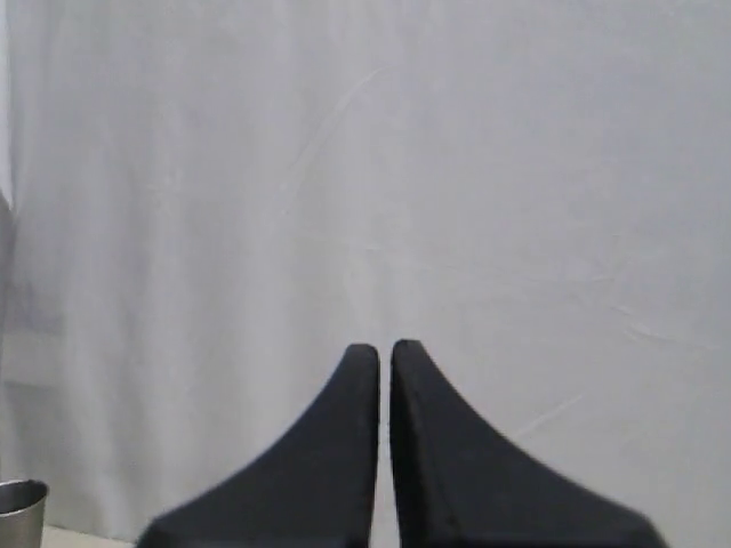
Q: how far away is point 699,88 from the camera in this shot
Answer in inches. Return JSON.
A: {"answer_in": 23.9}
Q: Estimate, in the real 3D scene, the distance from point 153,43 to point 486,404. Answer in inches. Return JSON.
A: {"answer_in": 24.7}
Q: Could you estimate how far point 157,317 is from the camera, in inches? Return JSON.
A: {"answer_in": 31.0}
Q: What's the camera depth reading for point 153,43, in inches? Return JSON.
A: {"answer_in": 29.3}
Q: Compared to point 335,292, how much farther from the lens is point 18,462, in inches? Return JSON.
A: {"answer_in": 5.0}
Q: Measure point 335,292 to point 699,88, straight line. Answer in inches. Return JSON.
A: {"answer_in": 18.6}
